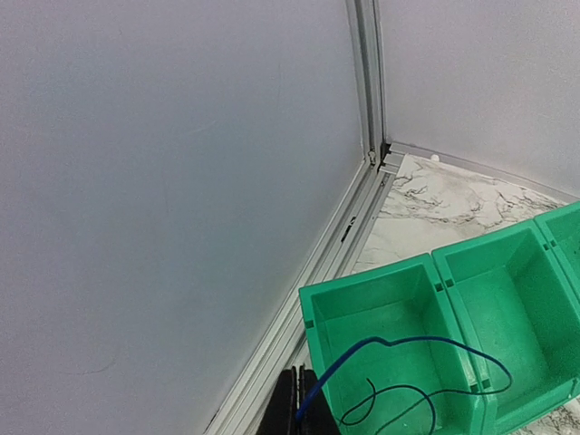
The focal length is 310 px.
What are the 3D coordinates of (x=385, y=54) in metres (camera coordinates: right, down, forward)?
(0.121, -0.227, 0.357)

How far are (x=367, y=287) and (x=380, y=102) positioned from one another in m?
0.288

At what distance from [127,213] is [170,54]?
0.326 feet

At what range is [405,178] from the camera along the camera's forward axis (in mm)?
406

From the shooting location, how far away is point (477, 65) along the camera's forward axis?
297 millimetres

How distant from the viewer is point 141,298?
0.189m

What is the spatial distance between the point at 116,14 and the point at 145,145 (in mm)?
79

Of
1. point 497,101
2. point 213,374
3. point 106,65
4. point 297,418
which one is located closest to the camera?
point 297,418

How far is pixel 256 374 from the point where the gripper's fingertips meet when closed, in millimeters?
257

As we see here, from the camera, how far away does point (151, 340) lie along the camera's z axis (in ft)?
0.672

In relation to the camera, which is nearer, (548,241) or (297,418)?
(297,418)

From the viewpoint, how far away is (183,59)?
0.537 ft

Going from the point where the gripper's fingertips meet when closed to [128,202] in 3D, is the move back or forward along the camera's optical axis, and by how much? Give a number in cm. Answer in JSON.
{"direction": "forward", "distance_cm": 7.0}

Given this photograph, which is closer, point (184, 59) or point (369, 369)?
point (184, 59)

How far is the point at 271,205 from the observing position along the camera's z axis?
0.299 metres

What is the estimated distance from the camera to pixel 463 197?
1.202ft

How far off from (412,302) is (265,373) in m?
0.180

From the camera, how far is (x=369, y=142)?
0.470m

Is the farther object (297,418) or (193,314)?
(193,314)

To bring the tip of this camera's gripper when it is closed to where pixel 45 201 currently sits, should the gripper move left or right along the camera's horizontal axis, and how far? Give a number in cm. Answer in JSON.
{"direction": "left", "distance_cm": 12.6}

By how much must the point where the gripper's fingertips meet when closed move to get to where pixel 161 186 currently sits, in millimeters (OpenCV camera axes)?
(-86, -77, 89)

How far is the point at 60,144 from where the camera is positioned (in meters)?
0.117

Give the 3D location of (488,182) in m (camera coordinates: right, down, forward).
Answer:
(0.270, -0.058, 0.370)

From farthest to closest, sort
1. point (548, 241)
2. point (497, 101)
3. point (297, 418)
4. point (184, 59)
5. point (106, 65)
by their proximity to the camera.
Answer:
point (497, 101), point (548, 241), point (184, 59), point (106, 65), point (297, 418)

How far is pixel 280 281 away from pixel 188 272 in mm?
153

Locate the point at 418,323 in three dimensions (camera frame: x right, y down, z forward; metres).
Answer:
(0.127, 0.103, 0.288)

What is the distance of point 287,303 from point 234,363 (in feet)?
0.328
